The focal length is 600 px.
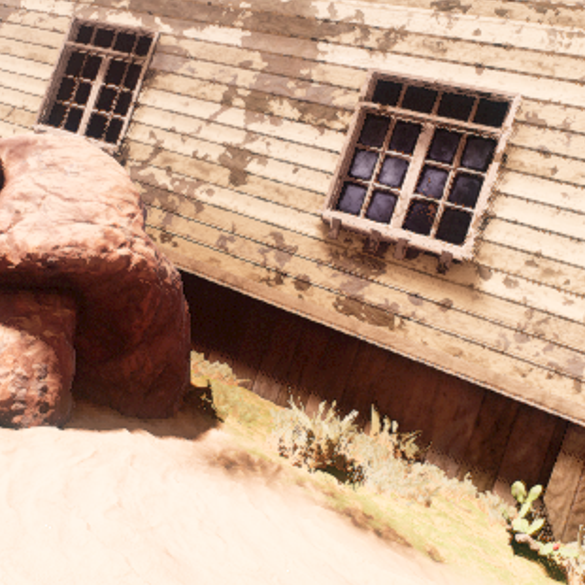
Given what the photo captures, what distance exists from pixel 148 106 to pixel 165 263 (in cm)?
292

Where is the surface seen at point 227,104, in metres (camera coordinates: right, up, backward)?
(-0.71, 2.03, -6.25)

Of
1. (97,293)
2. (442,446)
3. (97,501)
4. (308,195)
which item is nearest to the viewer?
(97,501)

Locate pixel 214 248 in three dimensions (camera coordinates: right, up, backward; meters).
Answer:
(-0.82, 0.49, -6.20)

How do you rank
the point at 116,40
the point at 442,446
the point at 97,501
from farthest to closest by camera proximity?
the point at 116,40 → the point at 442,446 → the point at 97,501

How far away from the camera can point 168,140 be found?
21.3ft

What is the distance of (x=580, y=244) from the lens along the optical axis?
5016 mm

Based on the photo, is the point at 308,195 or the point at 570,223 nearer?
the point at 570,223

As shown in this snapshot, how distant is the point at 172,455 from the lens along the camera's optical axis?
3.97m

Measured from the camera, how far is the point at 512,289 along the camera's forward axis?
518 cm

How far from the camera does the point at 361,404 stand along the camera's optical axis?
5.71 meters

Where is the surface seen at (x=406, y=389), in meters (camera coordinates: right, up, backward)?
(1.00, -0.82, -5.57)

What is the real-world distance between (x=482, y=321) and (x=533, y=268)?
1.98ft

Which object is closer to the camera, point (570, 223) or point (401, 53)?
point (570, 223)

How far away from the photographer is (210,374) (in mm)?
6069

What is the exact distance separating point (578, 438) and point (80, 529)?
383cm

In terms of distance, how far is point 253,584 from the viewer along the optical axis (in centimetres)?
288

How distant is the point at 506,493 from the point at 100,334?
3497 mm

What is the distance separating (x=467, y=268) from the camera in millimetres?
5320

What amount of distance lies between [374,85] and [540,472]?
3.67 m

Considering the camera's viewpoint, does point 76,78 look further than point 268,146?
Yes

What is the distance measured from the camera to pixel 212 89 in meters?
6.33

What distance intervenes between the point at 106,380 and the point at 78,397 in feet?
0.80
